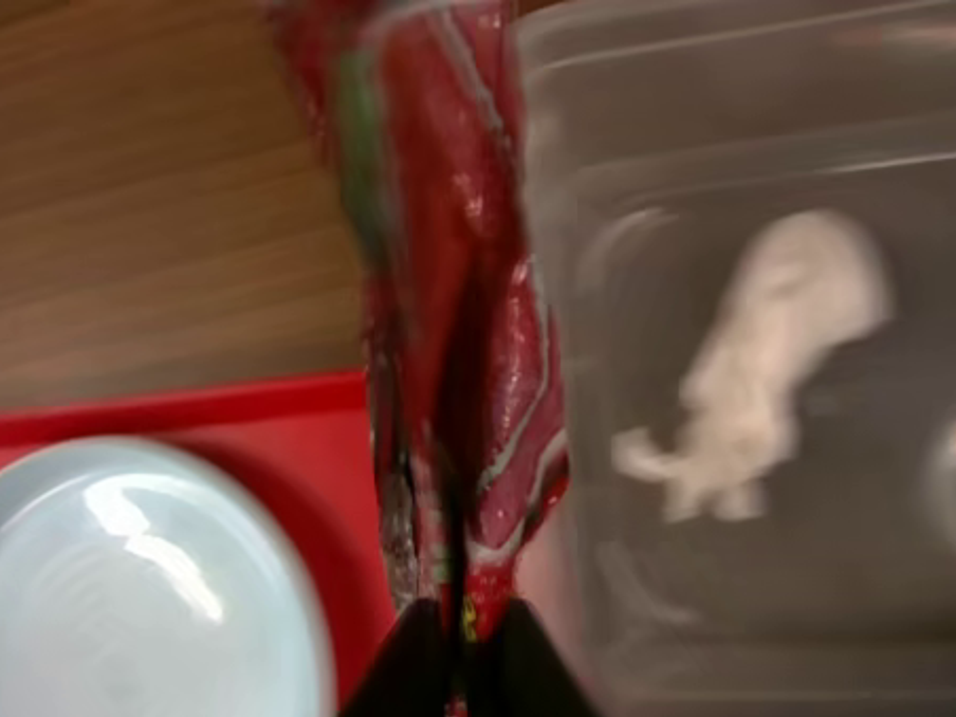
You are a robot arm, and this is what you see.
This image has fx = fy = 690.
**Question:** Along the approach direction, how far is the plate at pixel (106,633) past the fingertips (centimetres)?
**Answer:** Approx. 13 cm.

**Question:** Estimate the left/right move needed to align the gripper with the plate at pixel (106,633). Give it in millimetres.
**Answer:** Left: 144 mm.

